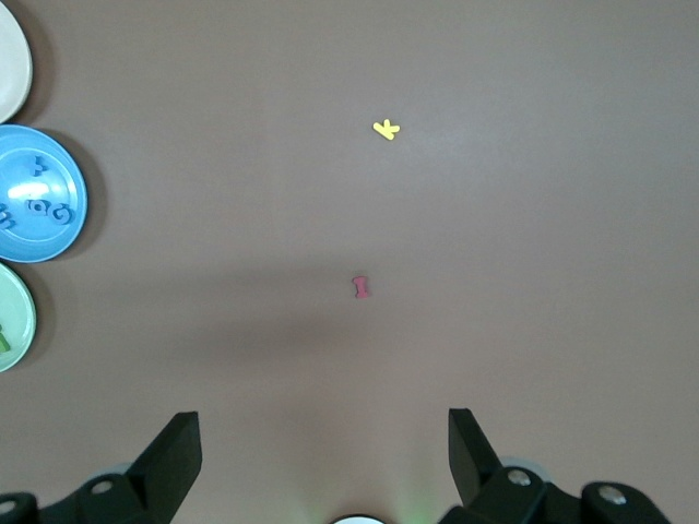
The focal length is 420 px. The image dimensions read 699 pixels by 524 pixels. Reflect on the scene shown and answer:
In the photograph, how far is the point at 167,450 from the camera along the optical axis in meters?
0.12

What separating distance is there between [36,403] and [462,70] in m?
0.84

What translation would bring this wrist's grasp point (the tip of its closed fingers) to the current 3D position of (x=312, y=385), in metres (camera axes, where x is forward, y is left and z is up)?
(0.503, 0.051, -0.133)

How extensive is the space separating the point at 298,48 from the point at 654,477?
859 millimetres

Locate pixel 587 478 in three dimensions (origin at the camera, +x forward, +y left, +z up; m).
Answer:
(0.678, -0.381, -0.348)

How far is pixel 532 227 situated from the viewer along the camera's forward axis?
61.5cm

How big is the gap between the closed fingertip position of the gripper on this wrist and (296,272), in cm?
48.2

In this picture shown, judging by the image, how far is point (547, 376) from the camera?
0.65 metres

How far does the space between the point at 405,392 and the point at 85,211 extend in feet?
1.81

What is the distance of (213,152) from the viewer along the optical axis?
2.013 ft

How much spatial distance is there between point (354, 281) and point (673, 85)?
51.8 centimetres

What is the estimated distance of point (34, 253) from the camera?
629 millimetres

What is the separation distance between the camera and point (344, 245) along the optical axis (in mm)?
629

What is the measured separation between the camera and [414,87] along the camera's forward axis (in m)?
0.59

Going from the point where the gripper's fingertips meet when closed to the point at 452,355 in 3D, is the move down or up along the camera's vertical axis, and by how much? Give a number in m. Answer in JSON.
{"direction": "down", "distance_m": 0.081}

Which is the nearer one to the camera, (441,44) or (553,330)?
(441,44)

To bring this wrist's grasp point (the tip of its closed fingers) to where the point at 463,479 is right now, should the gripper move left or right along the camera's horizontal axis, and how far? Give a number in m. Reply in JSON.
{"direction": "right", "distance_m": 0.045}

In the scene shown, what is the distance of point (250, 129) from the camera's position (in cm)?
60.7

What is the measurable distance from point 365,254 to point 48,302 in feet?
1.66

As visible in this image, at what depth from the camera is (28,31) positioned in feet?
1.95

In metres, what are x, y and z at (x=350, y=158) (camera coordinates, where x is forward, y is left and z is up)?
(0.609, 0.003, 0.151)

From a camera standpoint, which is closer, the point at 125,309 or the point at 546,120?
the point at 546,120

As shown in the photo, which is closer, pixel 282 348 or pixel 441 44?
pixel 441 44

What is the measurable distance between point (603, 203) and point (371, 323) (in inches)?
14.95

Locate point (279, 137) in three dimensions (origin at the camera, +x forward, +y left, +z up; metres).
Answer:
(0.607, 0.105, 0.182)
